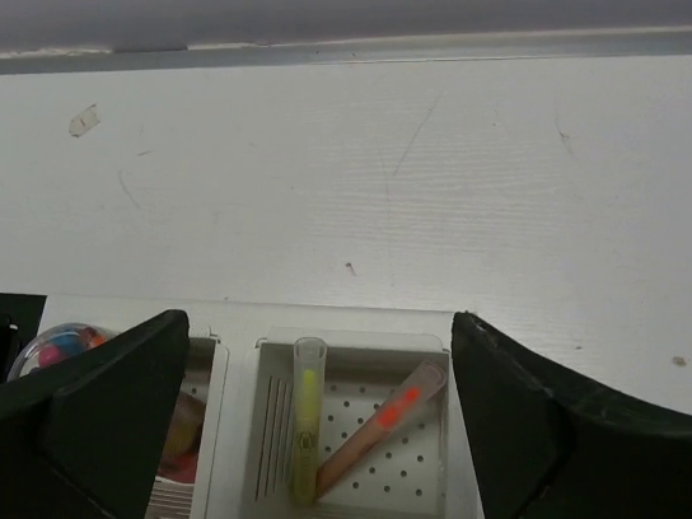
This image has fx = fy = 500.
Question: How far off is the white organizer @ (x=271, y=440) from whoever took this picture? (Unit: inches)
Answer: The white organizer @ (x=271, y=440) has a depth from the camera of 8.0 in.

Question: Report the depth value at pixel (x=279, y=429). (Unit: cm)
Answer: Pixel (x=279, y=429) is at a depth of 20.8 cm.

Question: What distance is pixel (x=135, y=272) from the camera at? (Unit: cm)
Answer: From the lens, pixel (x=135, y=272) is about 36.4 cm away.

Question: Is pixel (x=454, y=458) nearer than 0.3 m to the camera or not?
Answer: yep

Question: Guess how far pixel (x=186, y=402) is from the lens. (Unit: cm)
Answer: Pixel (x=186, y=402) lies at roughly 20.6 cm from the camera.

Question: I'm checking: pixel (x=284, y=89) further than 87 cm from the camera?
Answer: nope

